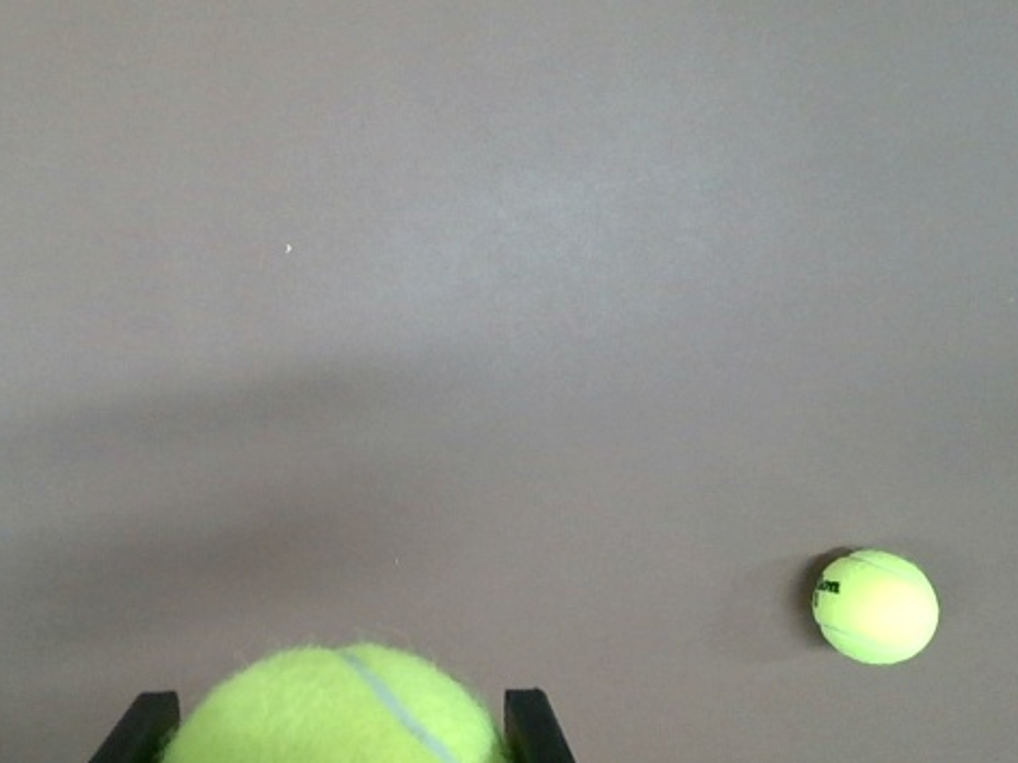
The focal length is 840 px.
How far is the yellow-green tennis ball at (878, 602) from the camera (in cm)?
51.2
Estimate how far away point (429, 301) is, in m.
0.521
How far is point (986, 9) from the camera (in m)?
0.500
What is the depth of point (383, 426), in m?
0.530
